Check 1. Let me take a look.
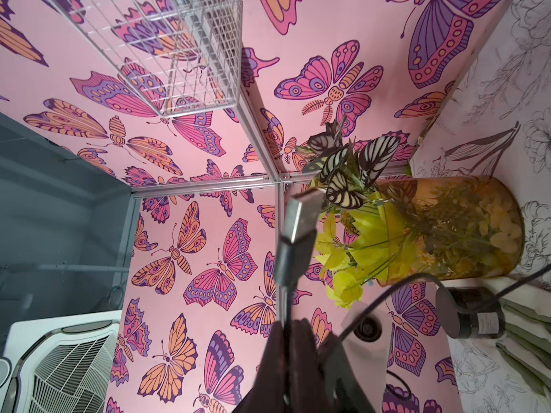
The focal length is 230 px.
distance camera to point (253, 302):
71.3cm
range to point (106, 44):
38.7cm
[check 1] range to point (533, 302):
26.4cm
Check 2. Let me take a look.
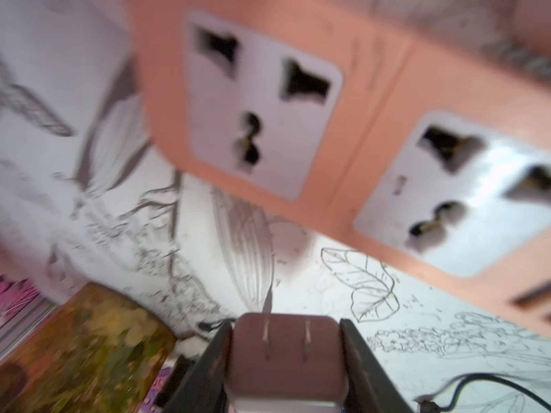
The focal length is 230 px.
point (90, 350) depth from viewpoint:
26.2cm
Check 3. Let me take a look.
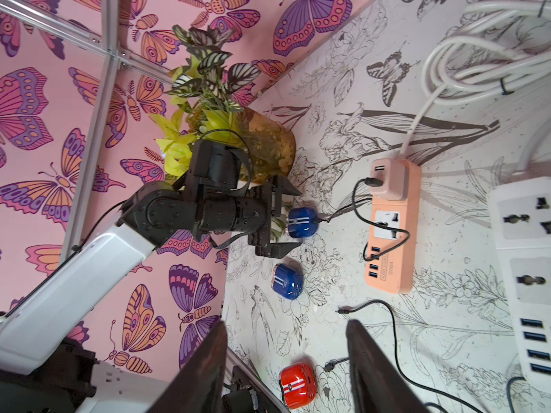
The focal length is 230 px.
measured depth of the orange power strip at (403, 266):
27.8cm
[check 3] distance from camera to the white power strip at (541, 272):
18.2cm
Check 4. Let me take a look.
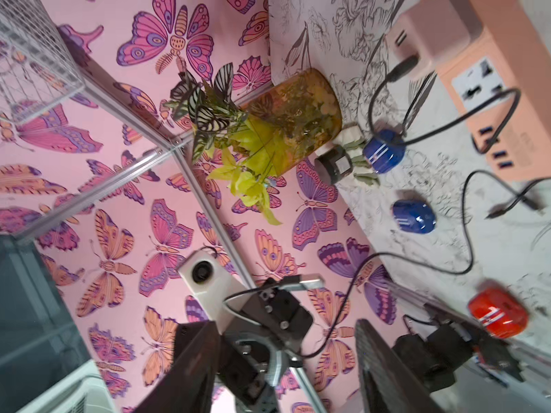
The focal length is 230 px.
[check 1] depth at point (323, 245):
42.0cm
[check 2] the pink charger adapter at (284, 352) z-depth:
7.4cm
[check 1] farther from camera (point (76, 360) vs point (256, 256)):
Point (76, 360)
